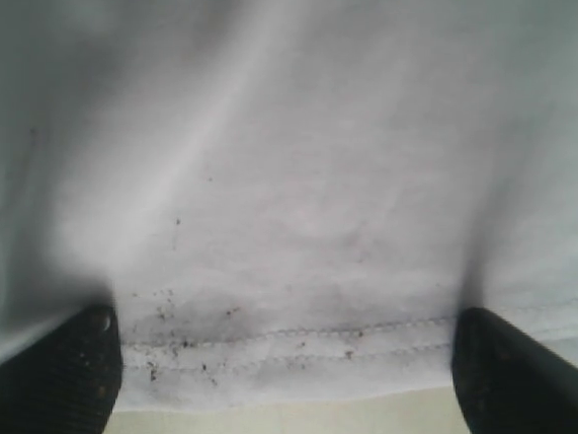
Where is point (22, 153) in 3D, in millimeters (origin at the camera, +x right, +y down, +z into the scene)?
(-53, -13, 100)

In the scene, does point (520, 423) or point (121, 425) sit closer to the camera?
point (520, 423)

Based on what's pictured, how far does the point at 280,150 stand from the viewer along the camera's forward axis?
0.104m

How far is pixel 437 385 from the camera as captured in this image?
0.119 meters

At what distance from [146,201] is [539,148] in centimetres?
8.3

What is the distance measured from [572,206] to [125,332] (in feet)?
0.337

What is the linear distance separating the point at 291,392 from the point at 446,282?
0.044m

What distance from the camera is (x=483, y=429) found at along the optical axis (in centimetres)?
10.5

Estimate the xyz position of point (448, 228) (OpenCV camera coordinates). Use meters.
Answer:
(0.035, 0.003, 0.111)

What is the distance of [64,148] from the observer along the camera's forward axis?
99mm

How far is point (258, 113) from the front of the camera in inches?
3.99

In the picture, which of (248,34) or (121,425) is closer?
(248,34)

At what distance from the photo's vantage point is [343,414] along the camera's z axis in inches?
5.17

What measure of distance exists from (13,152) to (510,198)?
103 millimetres

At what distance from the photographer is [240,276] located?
0.369ft

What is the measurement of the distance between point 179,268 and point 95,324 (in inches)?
0.80

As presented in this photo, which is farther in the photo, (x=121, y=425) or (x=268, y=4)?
(x=121, y=425)

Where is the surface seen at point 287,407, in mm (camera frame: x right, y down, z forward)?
(0, 49, 130)

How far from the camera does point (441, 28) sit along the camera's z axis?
9.7 centimetres

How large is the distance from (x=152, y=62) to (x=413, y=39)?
0.167 feet

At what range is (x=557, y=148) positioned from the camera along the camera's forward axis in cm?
10.5
